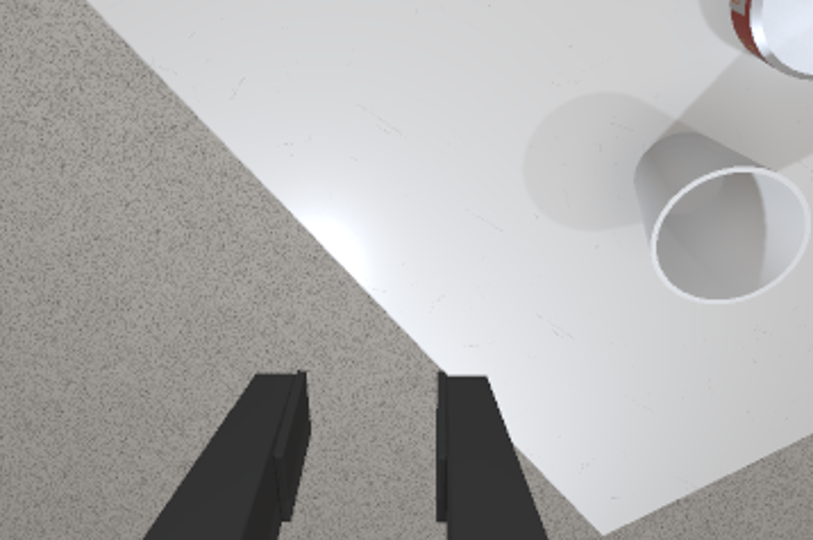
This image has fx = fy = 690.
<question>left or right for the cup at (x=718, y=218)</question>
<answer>Right.</answer>
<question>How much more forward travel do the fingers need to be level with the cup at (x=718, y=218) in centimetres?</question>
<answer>28.7cm.</answer>
